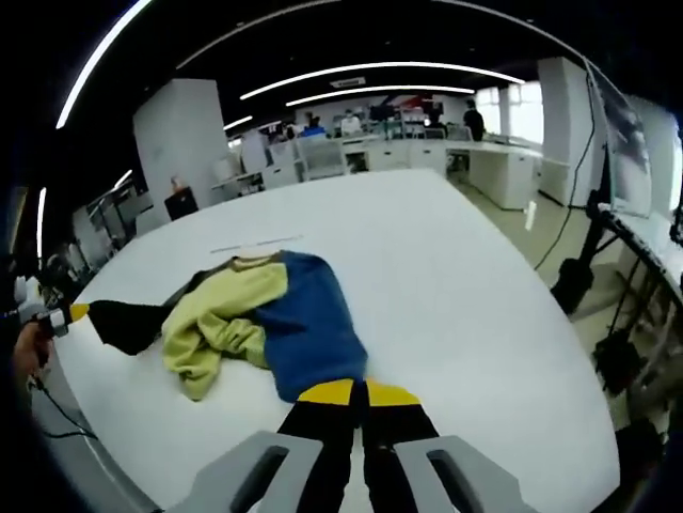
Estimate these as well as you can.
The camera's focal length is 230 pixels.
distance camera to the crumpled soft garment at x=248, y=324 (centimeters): 27.1
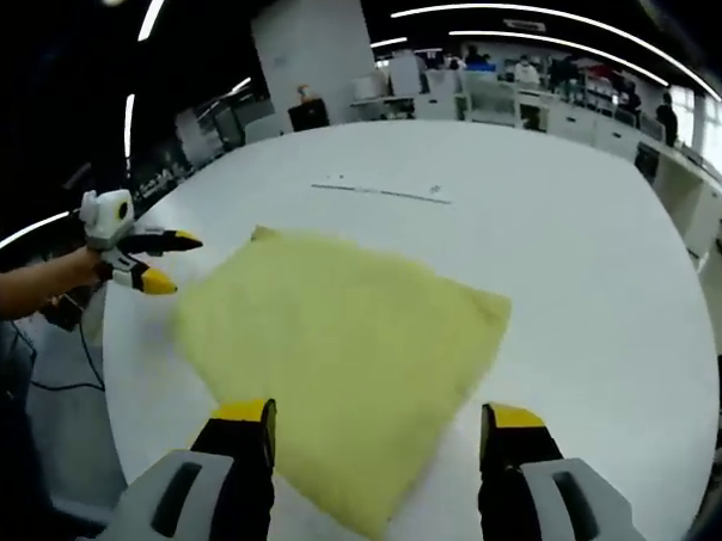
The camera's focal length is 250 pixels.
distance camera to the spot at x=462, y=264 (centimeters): 24.8
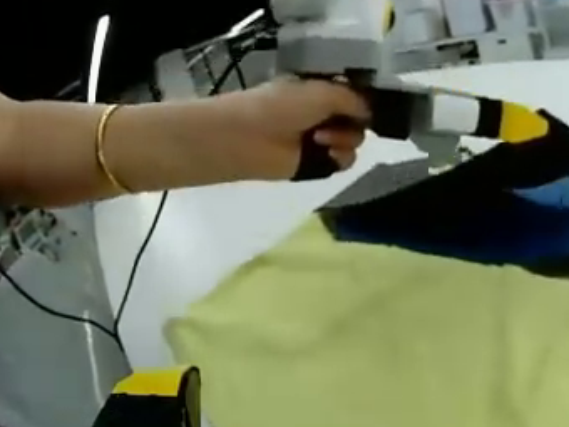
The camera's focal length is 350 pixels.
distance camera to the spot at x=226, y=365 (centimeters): 28.4
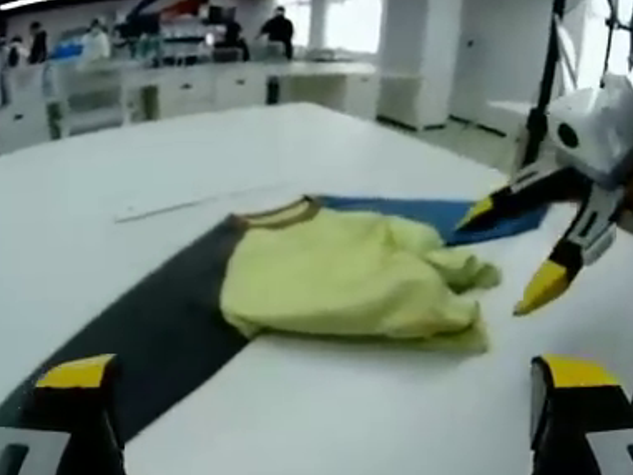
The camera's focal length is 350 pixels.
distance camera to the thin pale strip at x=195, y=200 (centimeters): 50.7
